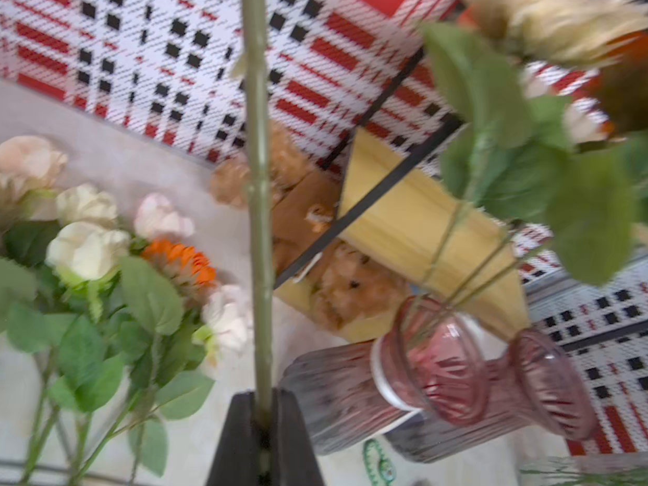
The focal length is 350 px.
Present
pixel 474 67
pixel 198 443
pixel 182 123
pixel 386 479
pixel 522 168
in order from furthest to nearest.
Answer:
pixel 182 123, pixel 386 479, pixel 198 443, pixel 522 168, pixel 474 67

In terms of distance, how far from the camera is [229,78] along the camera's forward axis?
0.477 metres

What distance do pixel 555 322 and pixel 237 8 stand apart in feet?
2.876

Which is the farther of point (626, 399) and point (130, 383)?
point (626, 399)

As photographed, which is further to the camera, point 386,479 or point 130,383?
point 386,479

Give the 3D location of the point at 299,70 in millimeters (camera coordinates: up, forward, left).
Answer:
(227, 477, 37)

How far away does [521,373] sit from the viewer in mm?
377

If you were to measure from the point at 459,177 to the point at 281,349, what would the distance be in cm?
31.3

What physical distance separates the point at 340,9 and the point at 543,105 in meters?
0.262

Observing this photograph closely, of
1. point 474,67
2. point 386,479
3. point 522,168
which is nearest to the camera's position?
point 474,67

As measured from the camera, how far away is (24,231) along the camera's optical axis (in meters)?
0.329

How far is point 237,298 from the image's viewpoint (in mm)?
426

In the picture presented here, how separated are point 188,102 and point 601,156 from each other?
48.2 cm

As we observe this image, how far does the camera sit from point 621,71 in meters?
0.280

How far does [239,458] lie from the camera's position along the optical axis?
0.233 ft

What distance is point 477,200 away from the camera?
0.278m

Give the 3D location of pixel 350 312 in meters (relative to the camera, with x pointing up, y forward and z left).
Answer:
(-0.086, 0.497, -0.030)

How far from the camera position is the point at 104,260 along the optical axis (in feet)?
1.113

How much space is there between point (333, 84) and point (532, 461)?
617mm

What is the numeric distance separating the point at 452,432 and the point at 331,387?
16.0 centimetres

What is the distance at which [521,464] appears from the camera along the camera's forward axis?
0.641m

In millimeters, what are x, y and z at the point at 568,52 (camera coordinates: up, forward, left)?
(93, 200, -123)

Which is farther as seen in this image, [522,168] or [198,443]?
[198,443]
